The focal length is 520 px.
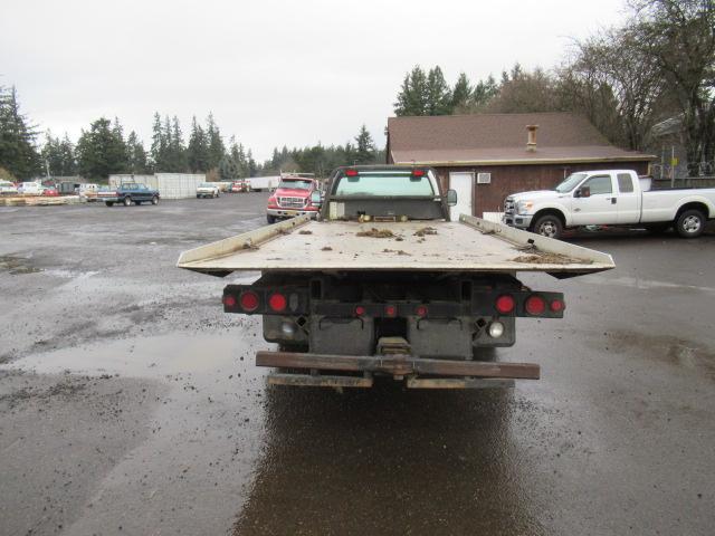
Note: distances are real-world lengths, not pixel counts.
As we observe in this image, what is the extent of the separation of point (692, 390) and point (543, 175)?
60.6 ft

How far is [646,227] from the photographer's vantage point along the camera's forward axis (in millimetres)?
15484

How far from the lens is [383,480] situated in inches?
129

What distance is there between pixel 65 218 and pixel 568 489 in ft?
90.7

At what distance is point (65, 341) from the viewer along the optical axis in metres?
6.12

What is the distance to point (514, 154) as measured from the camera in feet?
74.7

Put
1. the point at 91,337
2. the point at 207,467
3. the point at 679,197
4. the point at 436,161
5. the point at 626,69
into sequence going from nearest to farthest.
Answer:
the point at 207,467 → the point at 91,337 → the point at 679,197 → the point at 436,161 → the point at 626,69

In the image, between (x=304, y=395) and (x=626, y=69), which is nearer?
(x=304, y=395)

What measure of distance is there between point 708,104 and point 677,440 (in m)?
25.8

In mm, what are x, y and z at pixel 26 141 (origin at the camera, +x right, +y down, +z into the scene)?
(-49600, -18987, 77312)

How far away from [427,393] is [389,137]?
24766 millimetres

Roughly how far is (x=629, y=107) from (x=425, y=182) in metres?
25.4

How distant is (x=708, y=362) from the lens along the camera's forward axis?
5383 millimetres

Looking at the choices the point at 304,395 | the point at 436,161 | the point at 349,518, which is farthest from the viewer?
the point at 436,161

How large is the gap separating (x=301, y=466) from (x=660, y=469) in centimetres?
235

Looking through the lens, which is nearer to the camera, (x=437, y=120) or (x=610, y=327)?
(x=610, y=327)

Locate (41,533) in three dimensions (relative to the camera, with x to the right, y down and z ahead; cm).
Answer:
(-168, 141, 275)

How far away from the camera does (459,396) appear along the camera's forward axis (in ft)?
15.1

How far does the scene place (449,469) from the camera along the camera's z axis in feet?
11.2

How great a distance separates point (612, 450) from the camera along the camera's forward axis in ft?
11.9

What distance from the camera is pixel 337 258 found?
362 cm

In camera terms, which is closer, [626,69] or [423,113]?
[626,69]

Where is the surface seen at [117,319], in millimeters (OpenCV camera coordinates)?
(-3272, 709, 7051)
